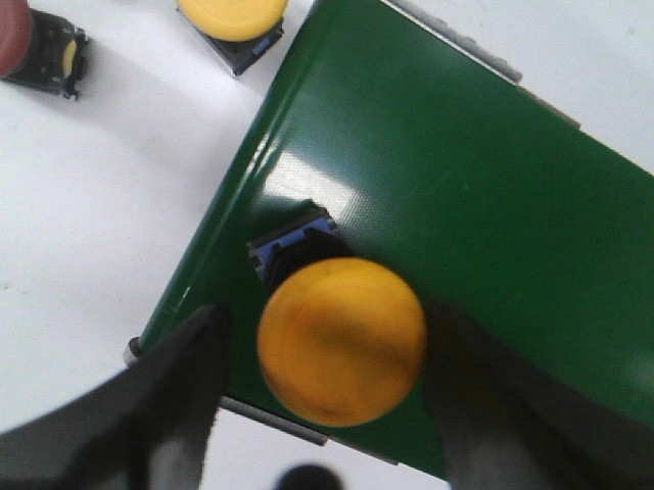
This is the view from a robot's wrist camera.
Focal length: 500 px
### In the camera's view, shifting the gripper which way, right or left, would widen the sideways gap to the red button at (x=14, y=43)?
Options: left | right
right

### Which direction should the yellow button at (x=223, y=19) be nudged, right or left, to bring it sideways toward the red button at (x=14, y=43) in the picture?
Options: right | left
left

